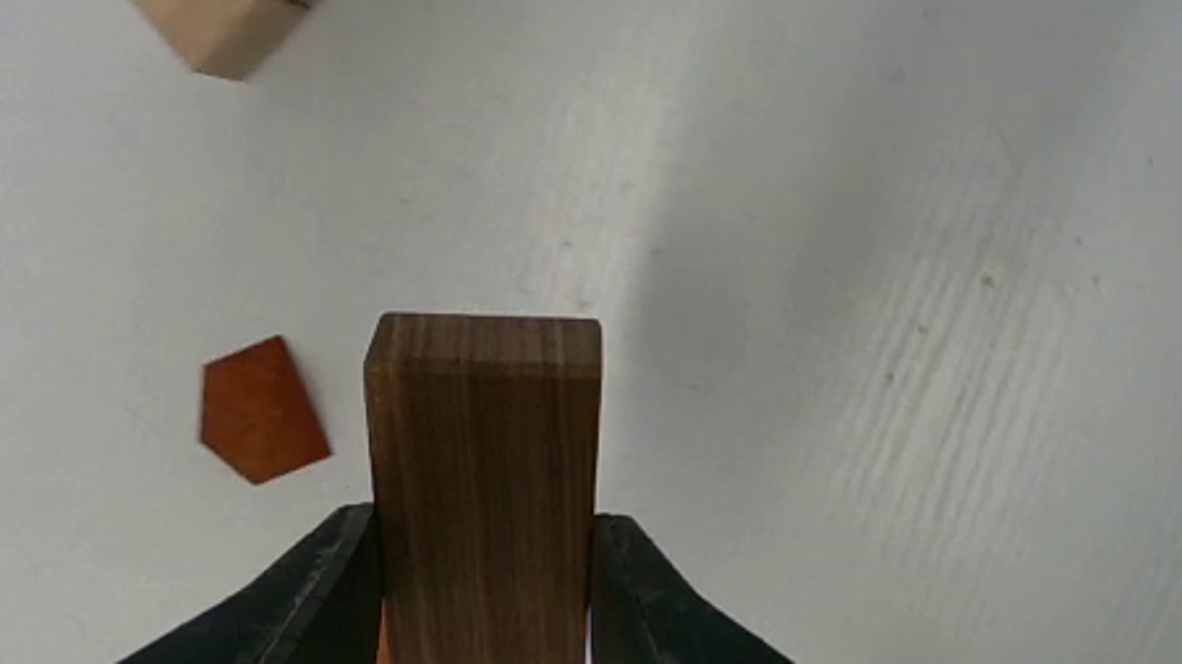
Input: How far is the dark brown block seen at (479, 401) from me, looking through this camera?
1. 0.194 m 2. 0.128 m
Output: 2
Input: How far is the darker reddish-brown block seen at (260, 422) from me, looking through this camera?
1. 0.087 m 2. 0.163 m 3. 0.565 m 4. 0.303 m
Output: 4
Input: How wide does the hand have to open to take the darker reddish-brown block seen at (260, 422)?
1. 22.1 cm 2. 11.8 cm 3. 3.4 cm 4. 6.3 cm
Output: 3
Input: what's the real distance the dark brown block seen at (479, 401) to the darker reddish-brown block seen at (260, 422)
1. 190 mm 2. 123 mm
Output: 1
